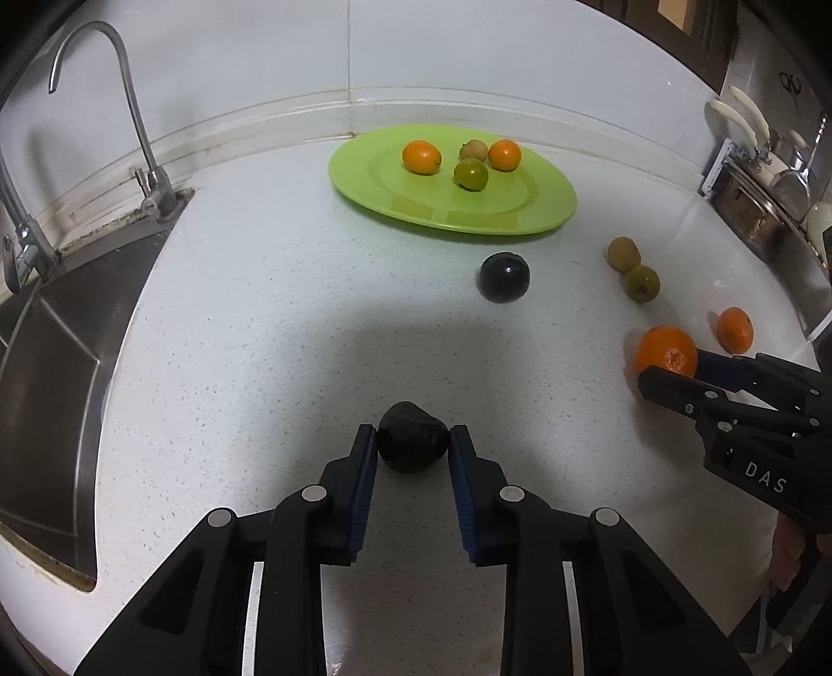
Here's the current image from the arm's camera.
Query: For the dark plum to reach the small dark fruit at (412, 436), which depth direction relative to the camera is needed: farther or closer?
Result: Closer.
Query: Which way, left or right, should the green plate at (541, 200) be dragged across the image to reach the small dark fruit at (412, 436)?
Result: Left.
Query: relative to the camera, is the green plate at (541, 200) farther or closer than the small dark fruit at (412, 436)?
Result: Farther.
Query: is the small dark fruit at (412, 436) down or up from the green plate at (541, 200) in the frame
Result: Down.
